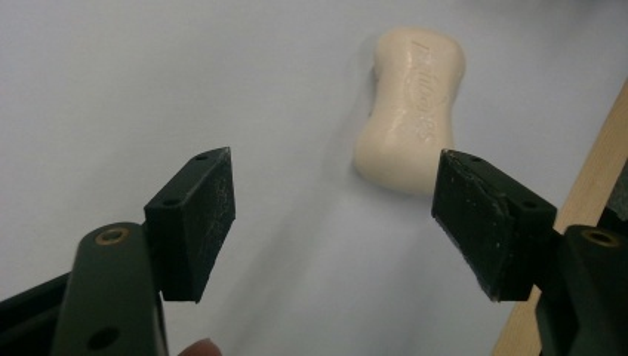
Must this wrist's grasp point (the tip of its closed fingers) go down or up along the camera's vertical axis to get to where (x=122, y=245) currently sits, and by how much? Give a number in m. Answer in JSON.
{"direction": "down", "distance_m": 0.019}

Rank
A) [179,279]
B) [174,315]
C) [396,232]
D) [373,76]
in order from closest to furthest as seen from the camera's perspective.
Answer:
1. [179,279]
2. [174,315]
3. [396,232]
4. [373,76]

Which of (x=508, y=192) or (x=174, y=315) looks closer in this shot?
(x=508, y=192)

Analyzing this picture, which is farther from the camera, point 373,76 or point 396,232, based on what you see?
point 373,76

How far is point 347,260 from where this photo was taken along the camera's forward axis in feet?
0.53

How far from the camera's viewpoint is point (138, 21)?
0.19m

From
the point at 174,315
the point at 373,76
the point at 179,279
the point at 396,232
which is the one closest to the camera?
the point at 179,279

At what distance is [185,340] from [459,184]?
13.3cm

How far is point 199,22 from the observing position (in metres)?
0.19

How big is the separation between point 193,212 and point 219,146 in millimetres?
101

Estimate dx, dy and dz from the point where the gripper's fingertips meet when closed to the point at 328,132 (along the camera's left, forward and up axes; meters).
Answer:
(-0.003, 0.073, 0.021)

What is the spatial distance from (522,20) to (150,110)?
0.25 metres

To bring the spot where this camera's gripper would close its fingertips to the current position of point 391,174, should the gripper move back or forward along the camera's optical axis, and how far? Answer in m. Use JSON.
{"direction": "forward", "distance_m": 0.046}

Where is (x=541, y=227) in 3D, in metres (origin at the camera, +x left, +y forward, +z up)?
(-0.050, 0.071, -0.011)

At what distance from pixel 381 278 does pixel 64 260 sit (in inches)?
5.98

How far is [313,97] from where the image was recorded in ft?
0.61

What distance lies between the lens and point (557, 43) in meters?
0.21

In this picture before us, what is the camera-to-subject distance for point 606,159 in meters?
0.19

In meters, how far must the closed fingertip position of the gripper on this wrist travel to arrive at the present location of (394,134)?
0.06

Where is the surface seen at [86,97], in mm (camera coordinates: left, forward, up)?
(124, 174, 44)

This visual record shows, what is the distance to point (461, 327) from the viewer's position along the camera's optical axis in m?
0.16

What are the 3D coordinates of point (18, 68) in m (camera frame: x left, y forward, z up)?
(0.162, 0.175, 0.060)

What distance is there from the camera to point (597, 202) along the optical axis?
179mm

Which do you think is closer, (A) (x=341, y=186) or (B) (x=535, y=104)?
(A) (x=341, y=186)

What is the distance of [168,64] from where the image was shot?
18.4 centimetres

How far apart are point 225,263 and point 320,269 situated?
4.6cm

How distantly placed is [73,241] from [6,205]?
1.49 inches
